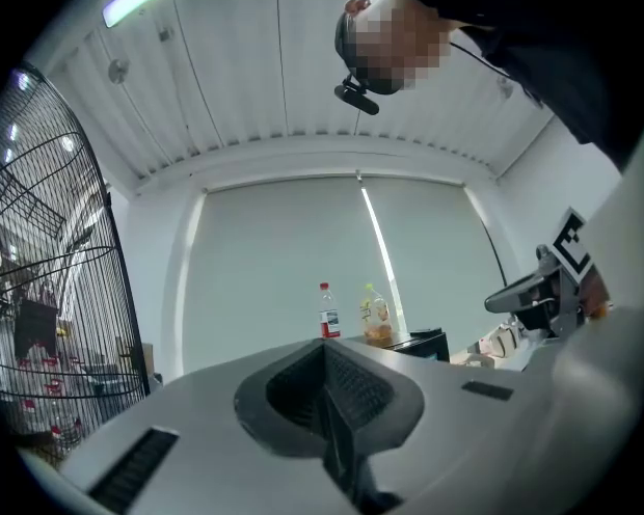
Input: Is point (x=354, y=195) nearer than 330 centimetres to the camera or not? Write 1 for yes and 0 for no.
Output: 1
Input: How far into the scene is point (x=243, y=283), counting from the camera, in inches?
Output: 45 inches
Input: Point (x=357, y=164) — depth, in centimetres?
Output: 157 centimetres
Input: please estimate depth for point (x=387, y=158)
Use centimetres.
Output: 159 centimetres
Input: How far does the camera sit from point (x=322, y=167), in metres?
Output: 1.54 metres
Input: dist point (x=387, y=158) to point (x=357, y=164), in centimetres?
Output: 39 centimetres
